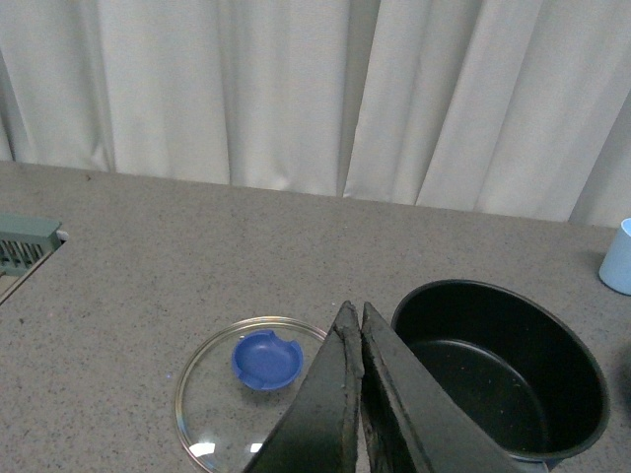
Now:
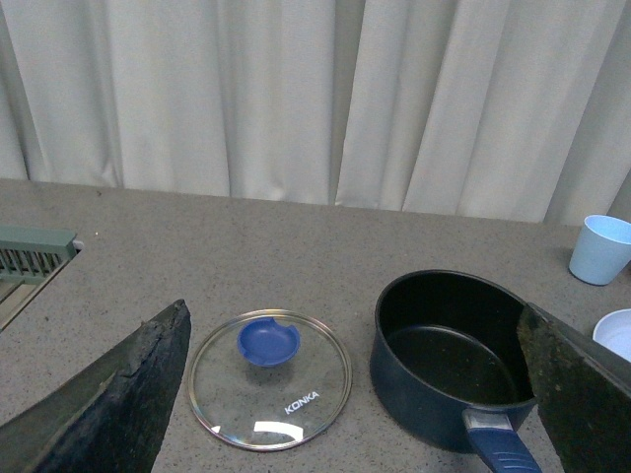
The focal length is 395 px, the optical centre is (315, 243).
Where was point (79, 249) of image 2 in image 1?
[63, 240]
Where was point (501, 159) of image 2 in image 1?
[527, 152]
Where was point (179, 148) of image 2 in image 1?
[176, 131]
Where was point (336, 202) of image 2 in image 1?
[345, 194]
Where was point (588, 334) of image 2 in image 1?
[623, 355]
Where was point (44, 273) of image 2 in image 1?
[26, 264]
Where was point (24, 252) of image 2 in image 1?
[4, 242]
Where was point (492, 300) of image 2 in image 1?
[522, 316]
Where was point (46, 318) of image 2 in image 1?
[21, 320]
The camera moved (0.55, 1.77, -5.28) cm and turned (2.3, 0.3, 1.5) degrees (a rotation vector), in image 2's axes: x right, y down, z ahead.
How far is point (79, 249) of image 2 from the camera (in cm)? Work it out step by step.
Match in image 1: (63, 240)
Lens distortion: small
With the camera's turn undone = (63, 240) rotated by (-2.3, -0.3, -1.5) degrees = (60, 263)
Disparity in x = 60 - 79 = -19 px
Pixels from centre = 60 - 315 = -255 px
Depth = (focal length * move right - pixels from centre * move ahead) / disparity = (395 * 0.55 - (-255) * (-5.28)) / (-19) = (217.25 - 1346.4) / (-19) = -1129.15 / (-19) = 59.4 cm
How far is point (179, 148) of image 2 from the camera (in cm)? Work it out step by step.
Match in image 1: (176, 131)
Lens distortion: small
With the camera's turn undone = (176, 131) rotated by (-2.3, -0.3, -1.5) degrees = (172, 151)
Disparity in x = 172 - 179 = -7 px, too small to triangulate
Depth by eye ≈ 68.6 cm
